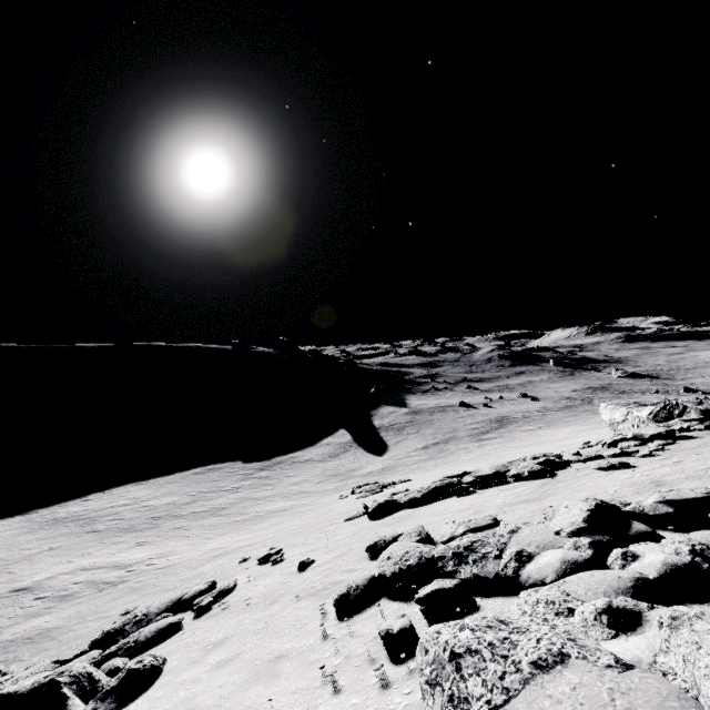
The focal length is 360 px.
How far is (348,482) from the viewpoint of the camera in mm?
32719

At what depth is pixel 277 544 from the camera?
626 inches

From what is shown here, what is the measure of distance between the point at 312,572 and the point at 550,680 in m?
7.91

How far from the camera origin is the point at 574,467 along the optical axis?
1237cm

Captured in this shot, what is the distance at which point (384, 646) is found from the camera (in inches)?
209

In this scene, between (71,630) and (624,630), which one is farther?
(71,630)

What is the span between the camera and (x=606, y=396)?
68500 millimetres

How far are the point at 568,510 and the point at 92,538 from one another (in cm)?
3048

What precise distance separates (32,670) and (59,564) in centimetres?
1474

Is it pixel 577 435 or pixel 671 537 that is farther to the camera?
pixel 577 435

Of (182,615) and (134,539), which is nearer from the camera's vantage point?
(182,615)

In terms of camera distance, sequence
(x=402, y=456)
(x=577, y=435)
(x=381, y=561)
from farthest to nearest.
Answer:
1. (x=402, y=456)
2. (x=577, y=435)
3. (x=381, y=561)

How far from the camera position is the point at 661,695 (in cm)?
260

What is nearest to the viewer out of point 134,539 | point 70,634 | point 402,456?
point 70,634

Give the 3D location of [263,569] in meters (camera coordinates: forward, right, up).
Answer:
(12.22, -3.15, -7.39)

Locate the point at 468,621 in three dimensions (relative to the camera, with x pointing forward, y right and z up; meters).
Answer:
(4.05, 1.30, -3.04)

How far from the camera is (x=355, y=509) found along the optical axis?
63.9ft

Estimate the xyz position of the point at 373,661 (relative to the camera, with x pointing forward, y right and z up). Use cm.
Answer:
(500, 26, -432)

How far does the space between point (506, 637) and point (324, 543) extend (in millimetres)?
10134

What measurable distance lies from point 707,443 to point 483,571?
11.1 meters

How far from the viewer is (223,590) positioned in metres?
10.9

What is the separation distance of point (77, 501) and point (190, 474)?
10.9 meters

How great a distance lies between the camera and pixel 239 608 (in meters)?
9.20
